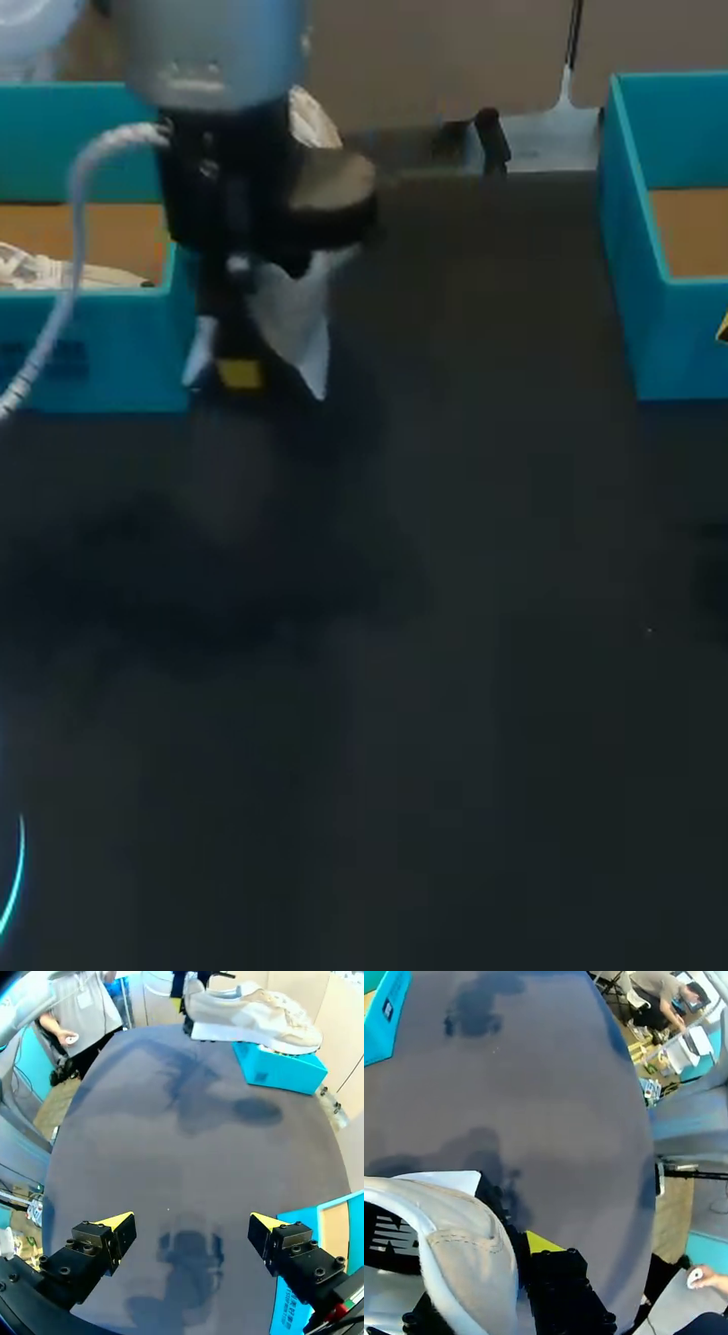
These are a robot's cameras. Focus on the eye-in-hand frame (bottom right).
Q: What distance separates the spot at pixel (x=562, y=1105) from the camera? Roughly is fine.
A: Somewhere near 40 cm.
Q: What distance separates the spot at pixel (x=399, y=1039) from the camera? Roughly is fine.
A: Somewhere near 29 cm.
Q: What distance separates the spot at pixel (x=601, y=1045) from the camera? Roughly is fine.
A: Somewhere near 46 cm.
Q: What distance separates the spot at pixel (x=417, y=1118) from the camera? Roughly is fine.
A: Somewhere near 30 cm.
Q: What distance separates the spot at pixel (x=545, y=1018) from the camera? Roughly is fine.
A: Somewhere near 41 cm.
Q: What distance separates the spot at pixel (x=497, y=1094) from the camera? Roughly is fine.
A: Somewhere near 36 cm.
